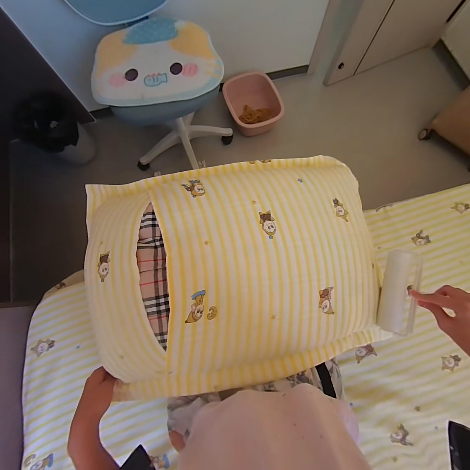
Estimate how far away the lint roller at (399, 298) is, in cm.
43.1
